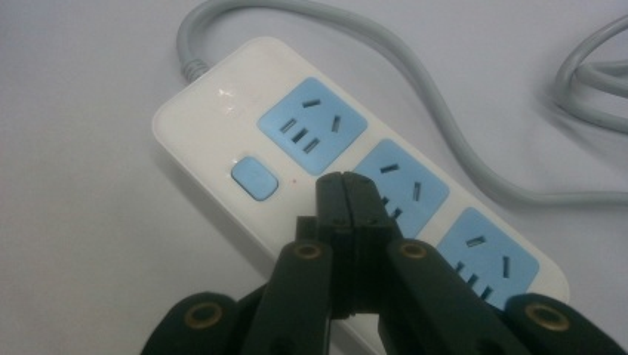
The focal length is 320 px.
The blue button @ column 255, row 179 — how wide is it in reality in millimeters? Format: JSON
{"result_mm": 12}

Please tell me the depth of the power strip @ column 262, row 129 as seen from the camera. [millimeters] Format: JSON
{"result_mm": 129}

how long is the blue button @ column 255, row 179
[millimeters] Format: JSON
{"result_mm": 18}

